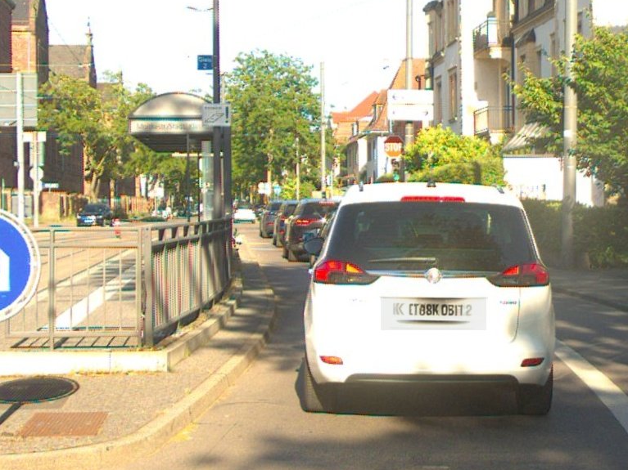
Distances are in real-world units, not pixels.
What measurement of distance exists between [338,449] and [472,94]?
5262cm

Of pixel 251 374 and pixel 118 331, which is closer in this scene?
pixel 251 374

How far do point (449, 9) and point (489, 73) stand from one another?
5.08 meters

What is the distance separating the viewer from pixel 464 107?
2363 inches

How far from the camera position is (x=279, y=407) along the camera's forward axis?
32.8ft

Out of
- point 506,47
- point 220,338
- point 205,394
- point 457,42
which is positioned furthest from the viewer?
point 457,42

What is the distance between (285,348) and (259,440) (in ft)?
16.6

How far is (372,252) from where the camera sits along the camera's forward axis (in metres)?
8.90

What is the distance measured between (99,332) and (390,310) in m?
4.49

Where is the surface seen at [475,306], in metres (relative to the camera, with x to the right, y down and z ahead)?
(1.10, 0.47, 8.96)

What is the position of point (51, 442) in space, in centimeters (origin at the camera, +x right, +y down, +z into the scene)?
(-153, 116, 797)

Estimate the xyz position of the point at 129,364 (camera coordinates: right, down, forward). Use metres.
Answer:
(-1.47, 1.00, 10.85)

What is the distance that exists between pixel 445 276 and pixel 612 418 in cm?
179

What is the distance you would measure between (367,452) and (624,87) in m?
20.8

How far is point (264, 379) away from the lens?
1142 cm

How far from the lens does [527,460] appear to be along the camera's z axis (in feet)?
26.2

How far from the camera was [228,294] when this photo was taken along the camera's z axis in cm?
1682

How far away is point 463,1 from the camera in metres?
59.9

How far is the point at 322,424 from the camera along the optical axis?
30.2 feet

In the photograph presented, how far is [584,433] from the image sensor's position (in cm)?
887

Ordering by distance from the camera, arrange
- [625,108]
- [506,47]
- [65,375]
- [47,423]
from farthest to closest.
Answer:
[506,47]
[625,108]
[65,375]
[47,423]

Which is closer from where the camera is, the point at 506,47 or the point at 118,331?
the point at 118,331

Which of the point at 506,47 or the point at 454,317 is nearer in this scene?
the point at 454,317
